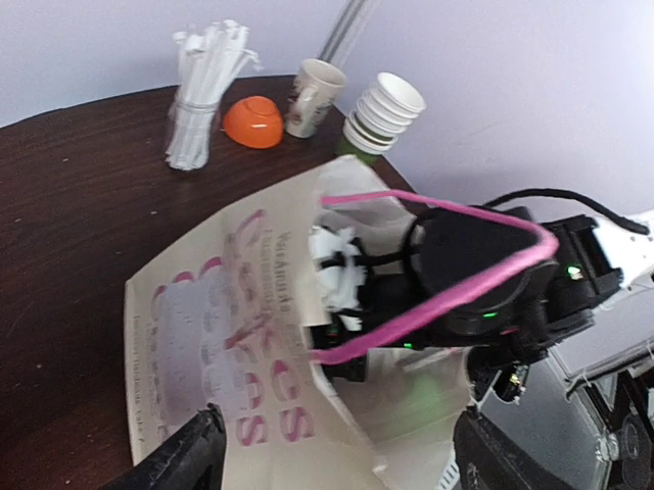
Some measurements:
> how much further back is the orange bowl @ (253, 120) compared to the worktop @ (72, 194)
The range offset of the orange bowl @ (253, 120) beyond the worktop @ (72, 194) is 18.2 centimetres.
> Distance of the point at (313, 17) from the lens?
The distance between the lens and the point at (313, 17) is 66.7 centimetres.
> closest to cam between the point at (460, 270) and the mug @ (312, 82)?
Comparing the point at (460, 270) and the mug @ (312, 82), the smaller distance from the camera belongs to the point at (460, 270).
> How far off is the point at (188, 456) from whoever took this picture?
As far as I can tell, the point at (188, 456) is 6.9 centimetres from the camera.
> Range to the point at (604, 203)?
The range from the camera to the point at (604, 203) is 51.3 centimetres.
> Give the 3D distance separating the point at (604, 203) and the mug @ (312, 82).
The point at (604, 203) and the mug @ (312, 82) sit about 58.8 centimetres from each other.
